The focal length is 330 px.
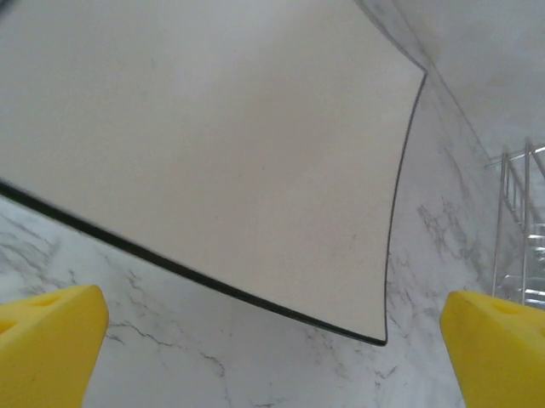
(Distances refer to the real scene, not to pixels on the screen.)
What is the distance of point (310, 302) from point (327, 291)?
1.4 cm

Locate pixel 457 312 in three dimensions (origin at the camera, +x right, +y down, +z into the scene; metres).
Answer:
(0.049, 0.029, 0.088)

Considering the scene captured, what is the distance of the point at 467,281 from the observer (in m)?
0.357

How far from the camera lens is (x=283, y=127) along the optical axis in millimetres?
179

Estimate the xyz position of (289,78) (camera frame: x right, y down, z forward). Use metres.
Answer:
(0.010, -0.070, 0.188)

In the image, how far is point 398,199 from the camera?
0.285 m

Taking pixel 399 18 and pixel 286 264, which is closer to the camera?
pixel 286 264

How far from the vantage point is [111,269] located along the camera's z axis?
13.6cm

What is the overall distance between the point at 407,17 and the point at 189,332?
1.137 ft

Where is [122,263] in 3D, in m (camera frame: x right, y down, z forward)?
(-0.063, 0.025, 0.139)

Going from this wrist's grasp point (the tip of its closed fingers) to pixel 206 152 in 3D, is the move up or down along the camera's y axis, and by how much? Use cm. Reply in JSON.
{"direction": "up", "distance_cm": 5.2}

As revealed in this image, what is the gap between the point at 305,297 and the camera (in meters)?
0.167

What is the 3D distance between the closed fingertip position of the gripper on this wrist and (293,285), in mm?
70

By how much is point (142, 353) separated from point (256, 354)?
0.062 m

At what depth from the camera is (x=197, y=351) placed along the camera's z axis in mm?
156

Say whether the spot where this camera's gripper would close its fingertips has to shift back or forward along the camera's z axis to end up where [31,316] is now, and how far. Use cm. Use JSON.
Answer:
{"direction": "back", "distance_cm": 2.2}

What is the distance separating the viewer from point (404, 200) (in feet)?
0.950

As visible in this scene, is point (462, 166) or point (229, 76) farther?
point (462, 166)

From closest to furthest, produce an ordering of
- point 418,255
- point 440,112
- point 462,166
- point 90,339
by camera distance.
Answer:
point 90,339
point 418,255
point 440,112
point 462,166

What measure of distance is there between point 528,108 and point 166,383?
434 millimetres

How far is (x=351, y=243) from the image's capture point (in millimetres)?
197

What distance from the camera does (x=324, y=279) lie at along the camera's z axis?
17.8 centimetres

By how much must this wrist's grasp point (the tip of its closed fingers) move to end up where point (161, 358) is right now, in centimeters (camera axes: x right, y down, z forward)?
(-4.9, 3.9, 5.0)

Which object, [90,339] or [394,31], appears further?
[394,31]

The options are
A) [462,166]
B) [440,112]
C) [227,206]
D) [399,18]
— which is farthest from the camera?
[462,166]

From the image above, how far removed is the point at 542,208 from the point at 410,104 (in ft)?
1.217

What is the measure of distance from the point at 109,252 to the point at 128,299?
22 millimetres
